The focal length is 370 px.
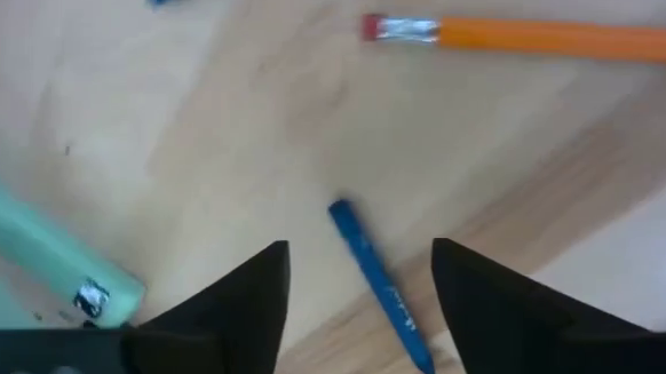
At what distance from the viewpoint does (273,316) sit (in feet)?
0.277

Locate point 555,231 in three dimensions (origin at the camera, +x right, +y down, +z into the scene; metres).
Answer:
(0.071, 0.014, 0.120)

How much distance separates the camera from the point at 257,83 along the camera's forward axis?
11.5 cm

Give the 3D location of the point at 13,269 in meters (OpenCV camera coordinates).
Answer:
(-0.120, 0.031, 0.134)

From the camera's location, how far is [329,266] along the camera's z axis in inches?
5.54

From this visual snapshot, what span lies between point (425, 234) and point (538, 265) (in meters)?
0.039

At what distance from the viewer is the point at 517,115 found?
10.6cm

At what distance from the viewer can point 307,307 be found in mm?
152

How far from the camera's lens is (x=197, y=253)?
14.9 centimetres

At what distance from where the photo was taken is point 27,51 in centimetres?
12.2

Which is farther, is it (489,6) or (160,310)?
(160,310)

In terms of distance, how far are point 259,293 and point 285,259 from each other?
2.3 centimetres

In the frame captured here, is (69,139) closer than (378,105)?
No

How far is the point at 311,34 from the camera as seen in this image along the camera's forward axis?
0.106 metres

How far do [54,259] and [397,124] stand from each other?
0.146 meters

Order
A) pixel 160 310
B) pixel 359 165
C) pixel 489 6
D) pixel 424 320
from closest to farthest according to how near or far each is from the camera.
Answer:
pixel 489 6
pixel 359 165
pixel 424 320
pixel 160 310

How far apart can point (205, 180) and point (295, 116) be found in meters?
0.043

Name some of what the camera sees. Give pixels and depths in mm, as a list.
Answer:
- blue crayon (381,285): 138 mm
